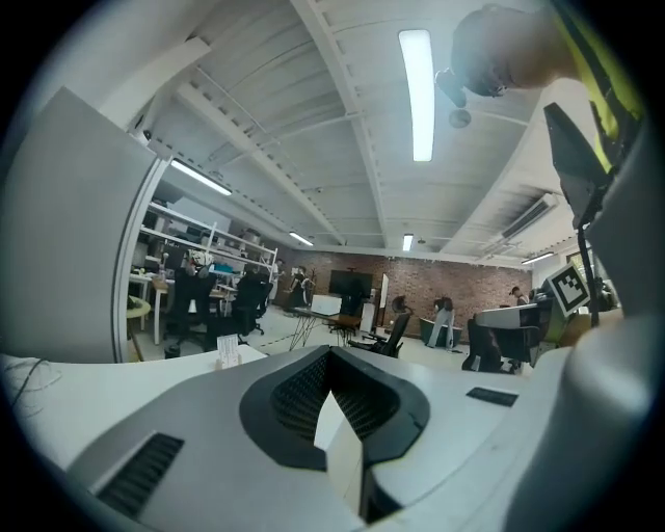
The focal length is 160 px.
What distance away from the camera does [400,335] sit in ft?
4.696

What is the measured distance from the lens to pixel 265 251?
168.80 inches

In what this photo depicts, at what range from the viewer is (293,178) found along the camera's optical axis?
8.425ft

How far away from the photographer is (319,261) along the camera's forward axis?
5819mm

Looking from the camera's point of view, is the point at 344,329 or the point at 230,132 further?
the point at 344,329

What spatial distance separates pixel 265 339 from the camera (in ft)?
8.457

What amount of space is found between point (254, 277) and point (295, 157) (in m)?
1.928

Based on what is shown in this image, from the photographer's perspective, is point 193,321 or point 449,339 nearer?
point 193,321

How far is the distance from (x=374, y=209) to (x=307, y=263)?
3544 millimetres

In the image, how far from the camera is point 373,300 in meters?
4.602

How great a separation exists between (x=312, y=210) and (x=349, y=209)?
2.763 ft

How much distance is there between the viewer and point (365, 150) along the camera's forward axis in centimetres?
155.8

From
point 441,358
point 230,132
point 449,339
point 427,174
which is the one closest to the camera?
point 230,132

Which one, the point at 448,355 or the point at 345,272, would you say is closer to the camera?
the point at 448,355

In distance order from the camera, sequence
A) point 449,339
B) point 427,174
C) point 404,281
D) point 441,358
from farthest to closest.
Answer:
point 404,281 → point 449,339 → point 441,358 → point 427,174

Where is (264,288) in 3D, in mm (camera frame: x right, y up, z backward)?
(-1061, -359, -2336)

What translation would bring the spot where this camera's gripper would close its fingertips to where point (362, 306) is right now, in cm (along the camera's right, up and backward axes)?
(87.0, -113.9, -437.4)

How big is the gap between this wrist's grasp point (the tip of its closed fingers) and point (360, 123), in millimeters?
1851

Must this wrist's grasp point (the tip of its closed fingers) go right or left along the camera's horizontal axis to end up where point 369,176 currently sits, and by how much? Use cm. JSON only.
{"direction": "right", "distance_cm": 51.1}

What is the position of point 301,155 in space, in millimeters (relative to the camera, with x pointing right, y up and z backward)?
(-443, 1614, -2001)

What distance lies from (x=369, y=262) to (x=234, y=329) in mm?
4357

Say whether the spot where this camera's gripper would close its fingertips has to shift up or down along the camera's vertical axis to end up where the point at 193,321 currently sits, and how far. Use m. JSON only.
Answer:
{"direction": "down", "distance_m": 0.632}

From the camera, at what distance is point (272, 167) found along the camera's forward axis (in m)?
2.191

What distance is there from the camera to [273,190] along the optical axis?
2999 mm

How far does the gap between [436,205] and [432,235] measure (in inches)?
56.27

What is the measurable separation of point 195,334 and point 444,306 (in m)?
4.946

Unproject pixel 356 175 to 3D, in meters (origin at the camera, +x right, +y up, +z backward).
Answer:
(0.390, 1.430, -2.264)
